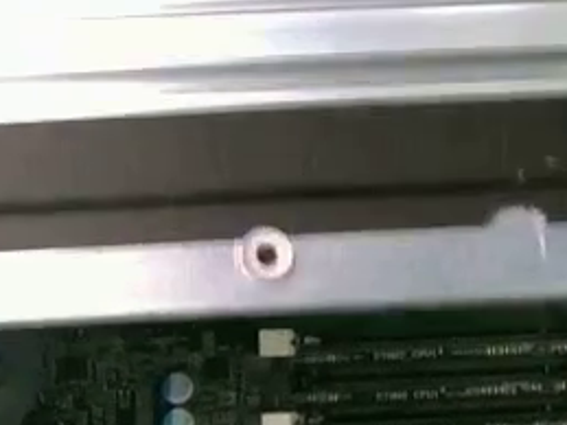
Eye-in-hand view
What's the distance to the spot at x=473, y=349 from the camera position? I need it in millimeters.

I'd estimate 221 millimeters.

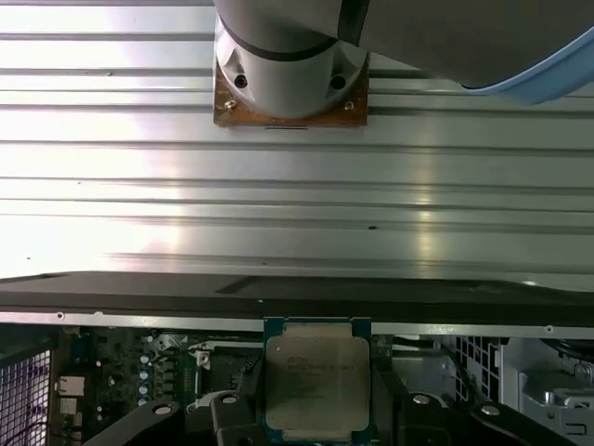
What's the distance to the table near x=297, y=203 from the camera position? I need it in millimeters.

I'd estimate 380 millimeters.

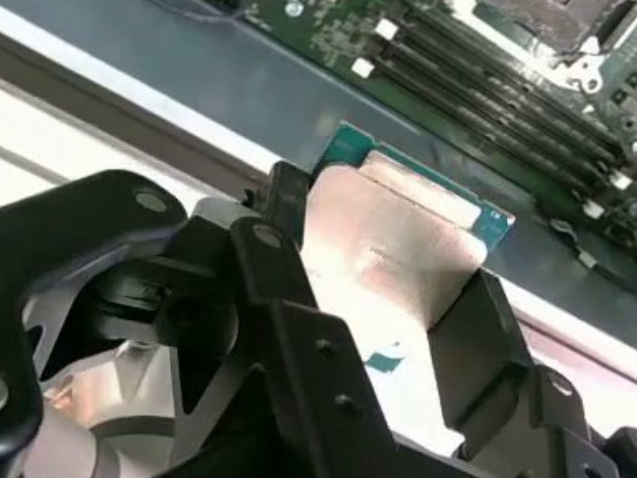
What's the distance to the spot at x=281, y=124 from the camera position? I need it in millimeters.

I'd estimate 244 millimeters.

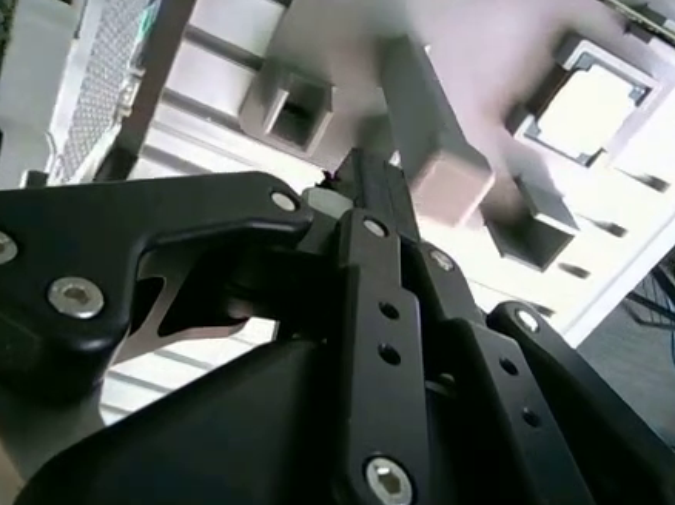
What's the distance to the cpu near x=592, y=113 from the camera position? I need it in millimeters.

I'd estimate 341 millimeters.

